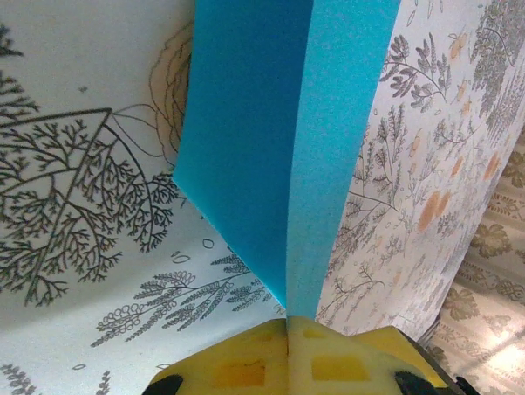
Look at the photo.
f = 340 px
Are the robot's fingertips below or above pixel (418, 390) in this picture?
above

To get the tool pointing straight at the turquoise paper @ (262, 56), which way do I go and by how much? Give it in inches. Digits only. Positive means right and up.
[-0.2, 2.7]

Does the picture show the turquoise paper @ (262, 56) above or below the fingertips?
above

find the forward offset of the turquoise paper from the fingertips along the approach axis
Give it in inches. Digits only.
0.5

